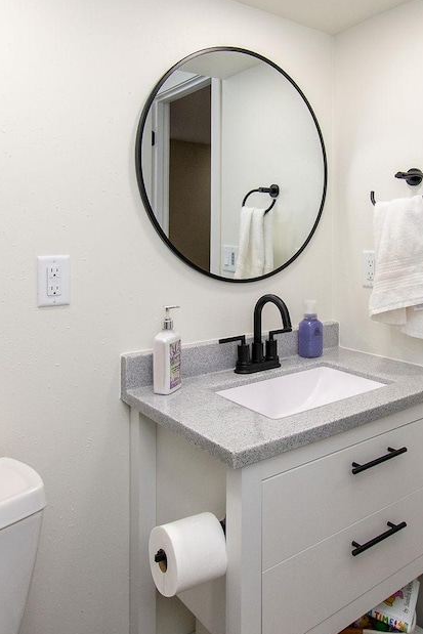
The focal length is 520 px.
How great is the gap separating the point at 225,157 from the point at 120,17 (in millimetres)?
478

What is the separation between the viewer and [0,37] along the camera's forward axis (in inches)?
46.9

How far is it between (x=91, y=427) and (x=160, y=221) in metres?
0.59

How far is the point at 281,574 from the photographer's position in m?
1.13

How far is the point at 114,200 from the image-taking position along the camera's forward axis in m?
1.38

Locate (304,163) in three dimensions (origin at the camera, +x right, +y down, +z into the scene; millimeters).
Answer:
(329, -542, 1757)

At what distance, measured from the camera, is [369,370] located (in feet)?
5.21

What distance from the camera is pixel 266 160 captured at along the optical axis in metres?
1.66

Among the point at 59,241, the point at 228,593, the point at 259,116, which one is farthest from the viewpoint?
the point at 259,116

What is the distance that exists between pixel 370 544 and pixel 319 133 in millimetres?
1306

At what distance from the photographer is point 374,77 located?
65.3 inches

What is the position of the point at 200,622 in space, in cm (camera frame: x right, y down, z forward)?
(-3, 80, 145)

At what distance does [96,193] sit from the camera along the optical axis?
135cm

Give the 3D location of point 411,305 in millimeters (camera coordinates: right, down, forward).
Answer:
(584, -35, 1474)

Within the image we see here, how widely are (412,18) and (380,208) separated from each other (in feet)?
2.01

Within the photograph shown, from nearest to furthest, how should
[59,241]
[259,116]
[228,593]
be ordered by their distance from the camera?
[228,593], [59,241], [259,116]

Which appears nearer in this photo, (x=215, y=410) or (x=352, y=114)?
(x=215, y=410)

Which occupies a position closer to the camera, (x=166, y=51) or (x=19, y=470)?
(x=19, y=470)

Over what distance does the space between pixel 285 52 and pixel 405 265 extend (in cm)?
84

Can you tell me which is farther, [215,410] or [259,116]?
[259,116]

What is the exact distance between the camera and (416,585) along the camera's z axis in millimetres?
1517

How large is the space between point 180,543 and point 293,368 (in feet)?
2.28

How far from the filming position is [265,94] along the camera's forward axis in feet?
5.36
